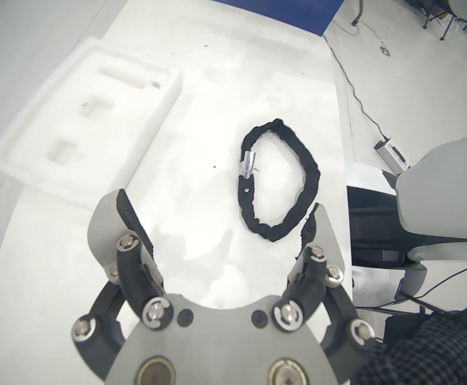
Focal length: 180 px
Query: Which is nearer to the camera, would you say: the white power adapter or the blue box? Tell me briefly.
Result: The blue box is closer.
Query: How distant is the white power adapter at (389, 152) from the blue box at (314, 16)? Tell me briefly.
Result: They're about 1.166 metres apart.
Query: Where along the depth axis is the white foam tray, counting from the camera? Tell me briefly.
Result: It's roughly 0.272 metres from the lens.
